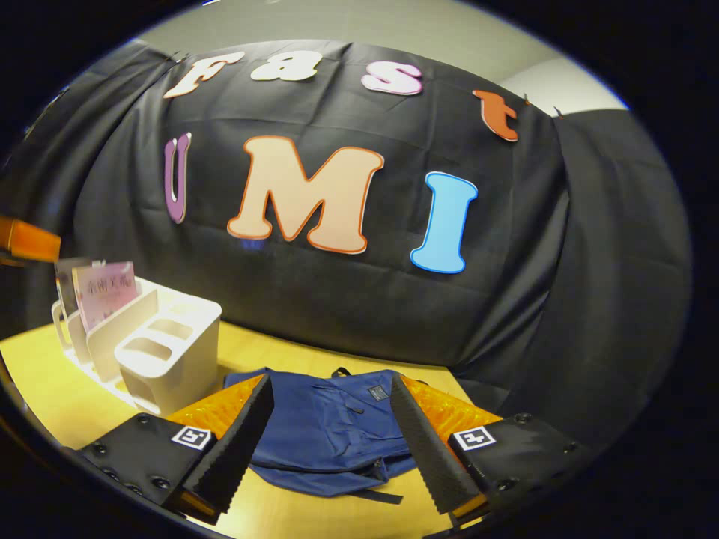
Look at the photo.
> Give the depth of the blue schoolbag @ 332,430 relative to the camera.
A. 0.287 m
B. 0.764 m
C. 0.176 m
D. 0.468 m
A
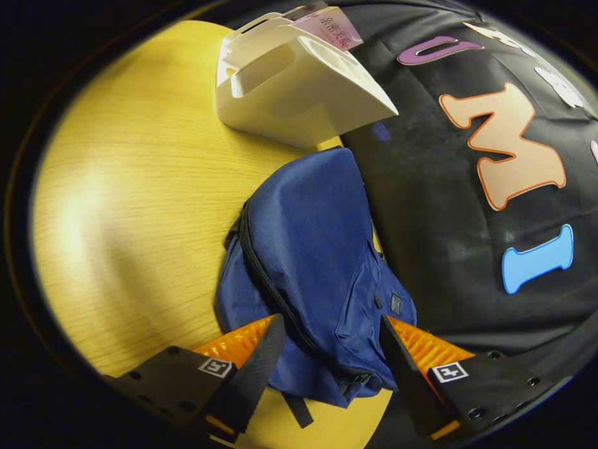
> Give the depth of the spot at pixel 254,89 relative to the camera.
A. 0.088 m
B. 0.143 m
B
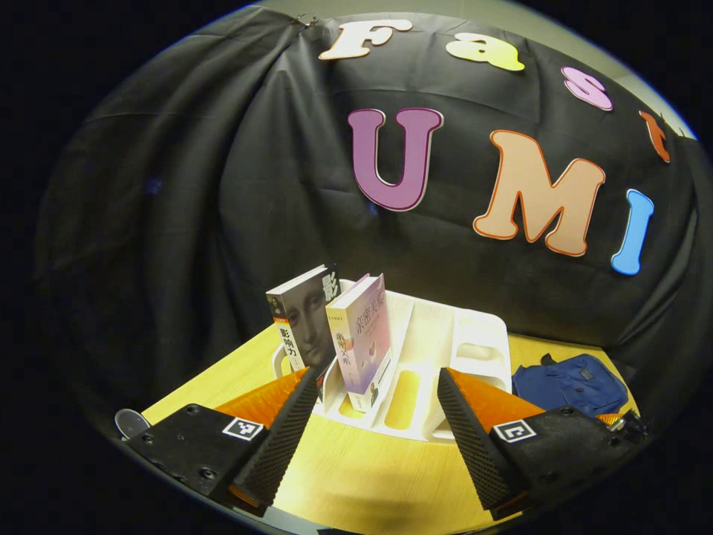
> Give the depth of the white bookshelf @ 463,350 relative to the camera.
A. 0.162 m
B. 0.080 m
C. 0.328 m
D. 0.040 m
C
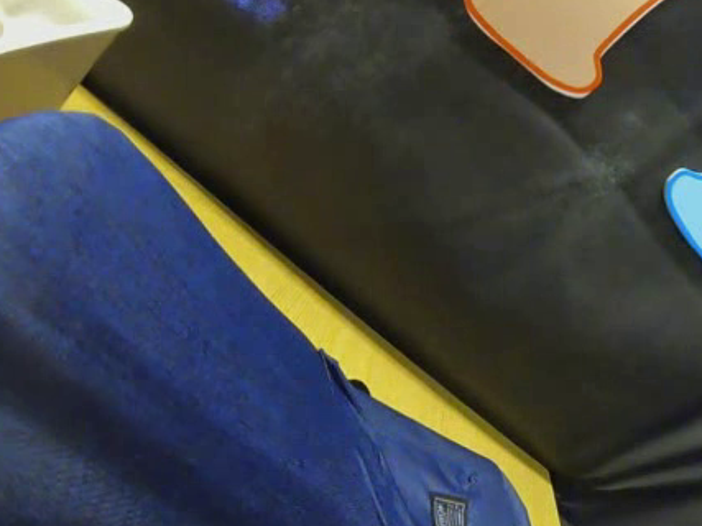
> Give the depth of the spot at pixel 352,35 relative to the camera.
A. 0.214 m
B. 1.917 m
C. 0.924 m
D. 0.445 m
D
